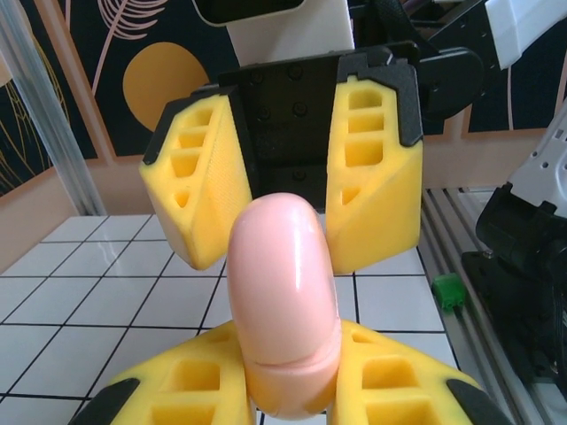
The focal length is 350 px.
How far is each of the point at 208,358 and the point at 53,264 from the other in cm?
67.0

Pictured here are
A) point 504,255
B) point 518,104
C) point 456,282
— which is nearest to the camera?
point 504,255

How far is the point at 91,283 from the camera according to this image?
55.4 cm

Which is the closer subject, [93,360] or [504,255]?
[504,255]

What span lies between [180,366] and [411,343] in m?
0.387

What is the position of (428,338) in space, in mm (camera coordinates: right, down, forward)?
(168, 143, 400)

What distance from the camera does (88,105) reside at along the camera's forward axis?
0.697m

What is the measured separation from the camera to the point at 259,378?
65 millimetres

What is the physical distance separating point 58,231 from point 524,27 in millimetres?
799

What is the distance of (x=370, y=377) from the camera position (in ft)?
0.228

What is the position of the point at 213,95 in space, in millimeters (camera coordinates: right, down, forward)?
(-26, -45, 133)

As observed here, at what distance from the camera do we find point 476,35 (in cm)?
21.1

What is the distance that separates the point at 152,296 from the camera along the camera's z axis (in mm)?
514

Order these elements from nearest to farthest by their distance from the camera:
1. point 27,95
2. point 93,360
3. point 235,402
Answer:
point 235,402, point 93,360, point 27,95

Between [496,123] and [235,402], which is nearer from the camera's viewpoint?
[235,402]

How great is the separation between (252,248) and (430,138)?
0.662 meters

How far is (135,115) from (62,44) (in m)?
0.172

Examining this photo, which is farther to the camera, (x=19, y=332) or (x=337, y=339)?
(x=19, y=332)

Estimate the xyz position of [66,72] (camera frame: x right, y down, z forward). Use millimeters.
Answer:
(-413, -274, 666)

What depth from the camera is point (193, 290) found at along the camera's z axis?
514 millimetres

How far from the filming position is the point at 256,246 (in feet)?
0.216

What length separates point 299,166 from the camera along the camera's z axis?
0.162 metres

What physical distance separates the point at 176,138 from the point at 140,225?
0.630 m
